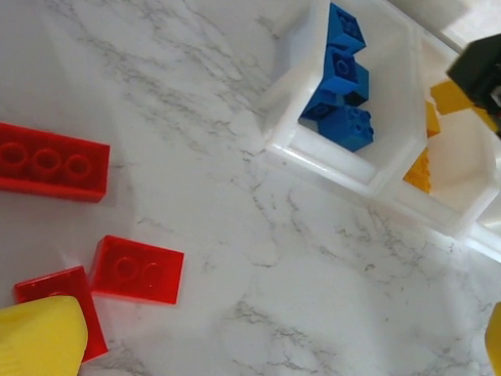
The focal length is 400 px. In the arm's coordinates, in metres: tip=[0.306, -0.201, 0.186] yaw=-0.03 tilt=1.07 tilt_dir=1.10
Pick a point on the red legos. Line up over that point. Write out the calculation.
Red legos: at (137, 269)
Spot straight below the gripper: (105, 341)
Error right in the image ≈ 0.012 m
Error up in the image ≈ 0.039 m
Image right, in the arm's axes = (cos(yaw), sin(yaw)) = (cos(-0.03), sin(-0.03)) = (1.000, -0.030)
Image up, in the arm's axes = (-sin(yaw), cos(yaw)) = (0.030, 1.000)
Move = error right × image right + error up × image up = 0.012 × (1.000, -0.030) + 0.039 × (0.030, 1.000) = (0.013, 0.039) m
New position = tip + move = (0.306, -0.201) + (0.013, 0.039) = (0.319, -0.162) m
Length of the move = √(0.013² + 0.039²) = 0.041 m
Lined up to begin with (within 0.02 m)? 0.041 ≥ 0.02, so no
